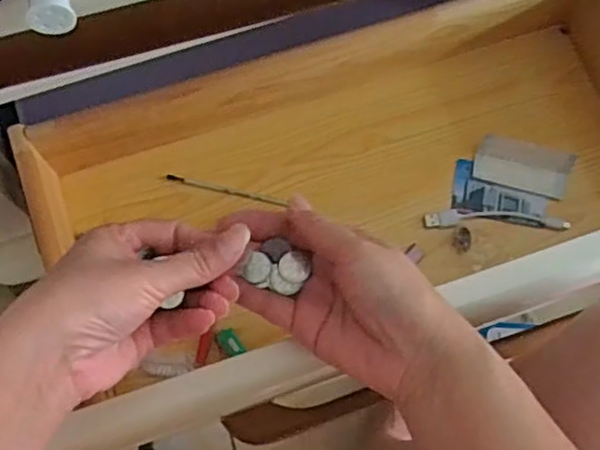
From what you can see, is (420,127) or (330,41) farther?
(420,127)

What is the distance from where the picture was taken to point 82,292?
29.2 cm

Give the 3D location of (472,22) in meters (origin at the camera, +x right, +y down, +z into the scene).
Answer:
(0.150, -0.177, 0.577)

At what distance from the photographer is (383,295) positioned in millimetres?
322

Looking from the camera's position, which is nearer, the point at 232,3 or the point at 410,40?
the point at 232,3

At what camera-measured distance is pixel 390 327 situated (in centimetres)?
32.3

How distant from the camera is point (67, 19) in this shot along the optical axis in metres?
0.332

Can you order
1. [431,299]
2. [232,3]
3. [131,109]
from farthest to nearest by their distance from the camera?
[131,109], [232,3], [431,299]

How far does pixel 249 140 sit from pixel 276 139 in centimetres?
2.5

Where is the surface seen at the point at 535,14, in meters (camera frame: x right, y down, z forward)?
(0.221, -0.197, 0.624)

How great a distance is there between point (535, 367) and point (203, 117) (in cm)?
34.5

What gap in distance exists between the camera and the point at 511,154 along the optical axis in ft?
1.953

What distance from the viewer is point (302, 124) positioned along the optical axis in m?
0.607

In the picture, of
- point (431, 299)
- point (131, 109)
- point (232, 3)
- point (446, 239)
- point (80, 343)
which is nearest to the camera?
point (80, 343)

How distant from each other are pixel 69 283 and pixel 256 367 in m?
0.151

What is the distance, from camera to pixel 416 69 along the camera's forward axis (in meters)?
0.601

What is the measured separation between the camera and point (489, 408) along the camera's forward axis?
0.304 meters

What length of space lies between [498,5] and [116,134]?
0.346 m

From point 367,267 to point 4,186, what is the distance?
0.362 m

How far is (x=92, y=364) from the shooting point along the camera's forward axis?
0.991 feet

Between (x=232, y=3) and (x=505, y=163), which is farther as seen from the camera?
(x=505, y=163)

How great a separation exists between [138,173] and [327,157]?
0.177m

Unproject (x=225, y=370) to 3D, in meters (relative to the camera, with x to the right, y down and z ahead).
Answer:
(-0.046, 0.091, 0.400)
